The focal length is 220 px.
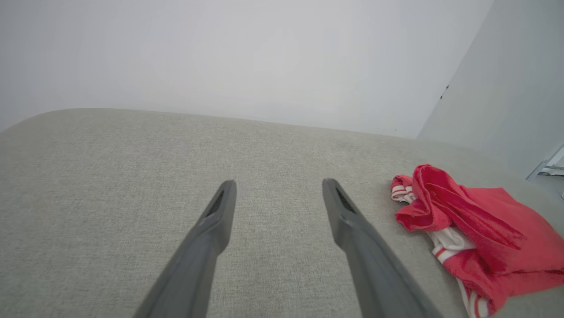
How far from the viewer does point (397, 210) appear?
278 millimetres

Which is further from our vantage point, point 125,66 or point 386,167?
point 125,66

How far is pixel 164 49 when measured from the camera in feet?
1.608

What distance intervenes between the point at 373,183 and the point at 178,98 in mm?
499

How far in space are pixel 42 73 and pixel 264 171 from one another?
1.898ft

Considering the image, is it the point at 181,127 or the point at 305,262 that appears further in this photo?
the point at 181,127

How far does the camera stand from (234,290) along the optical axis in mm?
173

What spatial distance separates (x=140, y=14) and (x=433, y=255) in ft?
2.133

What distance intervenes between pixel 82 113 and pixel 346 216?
1.593 ft

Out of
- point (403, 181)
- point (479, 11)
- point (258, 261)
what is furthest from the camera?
point (479, 11)

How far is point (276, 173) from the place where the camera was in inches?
11.65

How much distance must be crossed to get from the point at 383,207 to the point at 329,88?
43.0 cm

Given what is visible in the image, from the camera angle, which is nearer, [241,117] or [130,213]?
[130,213]

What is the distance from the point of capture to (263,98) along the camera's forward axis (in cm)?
60.1

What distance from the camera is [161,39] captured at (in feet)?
1.571

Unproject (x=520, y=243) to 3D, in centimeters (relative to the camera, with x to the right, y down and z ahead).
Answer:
(23.2, 8.9, 19.6)

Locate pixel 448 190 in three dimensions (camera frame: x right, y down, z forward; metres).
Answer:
(0.191, 0.044, 0.242)

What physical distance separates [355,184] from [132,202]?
27.2 cm

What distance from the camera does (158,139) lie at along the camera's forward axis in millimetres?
326

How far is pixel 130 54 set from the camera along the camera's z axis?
18.97 inches

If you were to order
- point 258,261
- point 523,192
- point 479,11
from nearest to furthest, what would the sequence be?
point 258,261
point 523,192
point 479,11

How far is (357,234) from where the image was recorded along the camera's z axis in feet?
0.239

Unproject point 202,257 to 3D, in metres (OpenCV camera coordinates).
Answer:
(-0.025, 0.034, 0.069)
